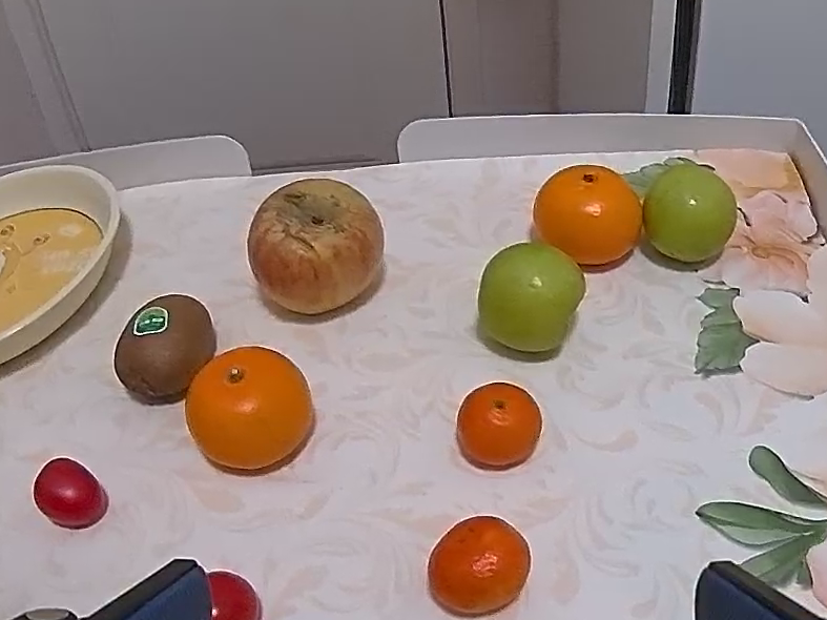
<question>Turn the image a quarter turn anticlockwise: which of the apple or the kiwi is then nearer the left-hand edge?</question>
<answer>the apple</answer>
<question>If the photo is flipped horizontally, on which side of the apple would the kiwi appear: right or left?</question>
<answer>right</answer>
<question>Which side edge of the image is the kiwi not nearer to than the apple, left or right?</question>
<answer>right</answer>
